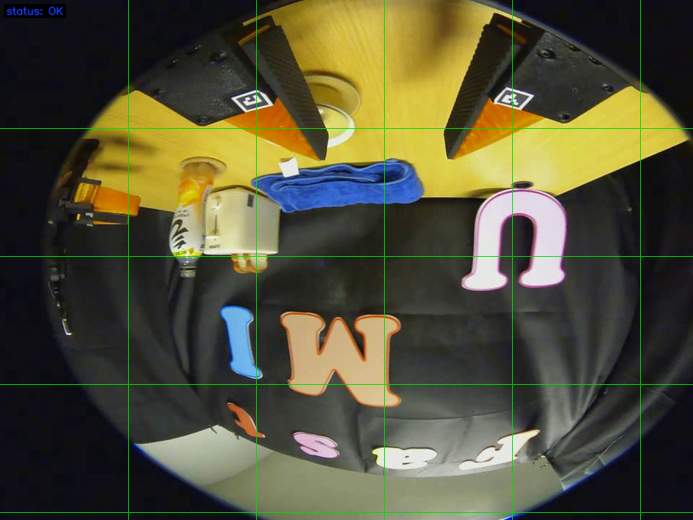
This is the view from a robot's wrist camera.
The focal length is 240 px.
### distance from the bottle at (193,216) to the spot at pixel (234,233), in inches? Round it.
6

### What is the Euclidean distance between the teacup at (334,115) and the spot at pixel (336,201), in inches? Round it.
16

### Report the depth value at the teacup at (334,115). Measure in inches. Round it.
6

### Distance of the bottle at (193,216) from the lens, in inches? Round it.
12

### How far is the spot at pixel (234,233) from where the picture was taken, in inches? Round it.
18

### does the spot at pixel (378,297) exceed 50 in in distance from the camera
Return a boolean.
false

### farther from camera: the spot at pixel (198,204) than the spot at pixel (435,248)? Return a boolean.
false

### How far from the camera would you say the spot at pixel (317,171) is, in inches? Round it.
15

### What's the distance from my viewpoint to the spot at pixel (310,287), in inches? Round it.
25

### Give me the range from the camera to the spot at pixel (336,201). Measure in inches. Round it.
21

